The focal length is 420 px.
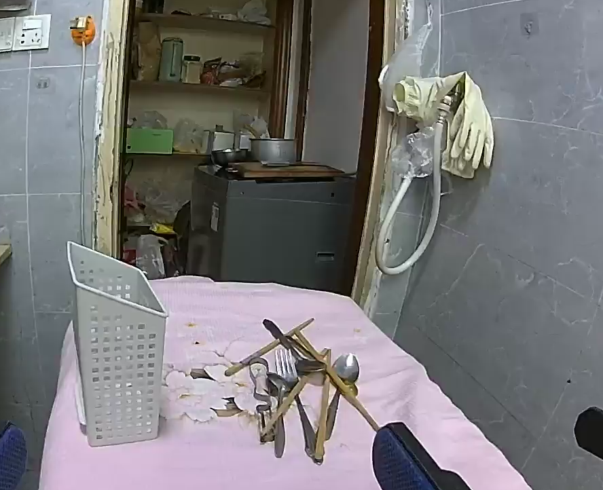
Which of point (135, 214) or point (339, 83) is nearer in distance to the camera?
point (339, 83)

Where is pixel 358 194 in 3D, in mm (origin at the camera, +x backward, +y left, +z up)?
(-1204, -169, 147)

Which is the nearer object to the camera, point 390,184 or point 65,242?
point 65,242

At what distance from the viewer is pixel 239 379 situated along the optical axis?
0.476 m

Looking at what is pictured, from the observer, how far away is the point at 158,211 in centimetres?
208.4

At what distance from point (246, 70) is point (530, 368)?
1.988 m

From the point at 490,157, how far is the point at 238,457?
829 millimetres

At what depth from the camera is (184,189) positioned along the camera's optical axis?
7.212 ft

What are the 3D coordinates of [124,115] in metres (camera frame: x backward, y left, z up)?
(-0.944, 0.421, 0.337)

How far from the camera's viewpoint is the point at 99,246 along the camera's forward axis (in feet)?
2.930

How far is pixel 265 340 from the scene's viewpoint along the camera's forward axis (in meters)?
0.574

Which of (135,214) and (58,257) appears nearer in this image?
(58,257)

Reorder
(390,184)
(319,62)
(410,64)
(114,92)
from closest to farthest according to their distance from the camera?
(114,92) → (410,64) → (390,184) → (319,62)

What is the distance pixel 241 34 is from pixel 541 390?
7.125ft

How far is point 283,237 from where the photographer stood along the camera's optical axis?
1.444 metres

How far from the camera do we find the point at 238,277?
1412 mm

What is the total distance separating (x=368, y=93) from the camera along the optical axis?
114.1 cm

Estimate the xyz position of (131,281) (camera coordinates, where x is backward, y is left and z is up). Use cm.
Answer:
(-39.7, 17.1, -3.6)

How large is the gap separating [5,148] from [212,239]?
825 millimetres

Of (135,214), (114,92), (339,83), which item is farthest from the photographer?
(135,214)

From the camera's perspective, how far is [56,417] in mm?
339

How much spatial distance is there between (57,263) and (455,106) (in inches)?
39.75

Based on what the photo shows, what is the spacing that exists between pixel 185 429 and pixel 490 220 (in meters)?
0.809
